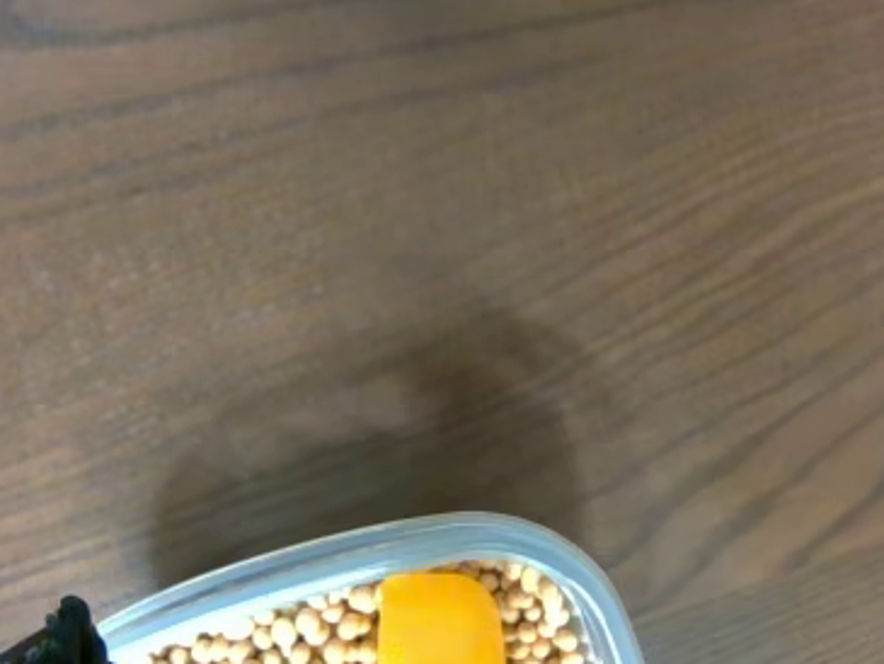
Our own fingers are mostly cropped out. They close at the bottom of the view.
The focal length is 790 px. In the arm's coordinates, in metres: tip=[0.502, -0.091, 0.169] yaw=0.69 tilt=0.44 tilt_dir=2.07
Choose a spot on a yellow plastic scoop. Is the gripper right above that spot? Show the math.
Yellow plastic scoop: at (442, 626)
Spot straight below the gripper: (432, 474)
Offset right in the picture ≈ 0.001 m
Offset up in the picture ≈ -0.028 m
Picture right, in the arm's axes = (cos(yaw), sin(yaw)) = (cos(0.69), sin(0.69)) = (0.771, 0.637)
Picture up, in the arm's axes = (-sin(yaw), cos(yaw)) = (-0.637, 0.771)
Move = offset right * picture right + offset up * picture up = 0.001 * (0.771, 0.637) + (-0.028) * (-0.637, 0.771) = (0.019, -0.021) m
Target = tip + move = (0.502, -0.091) + (0.019, -0.021) = (0.521, -0.112) m
Distance to move = sqrt(0.019^2 + (-0.021)^2) = 0.028 m
Lined up (within 0.02 m)? 0.028 >= 0.02, so no
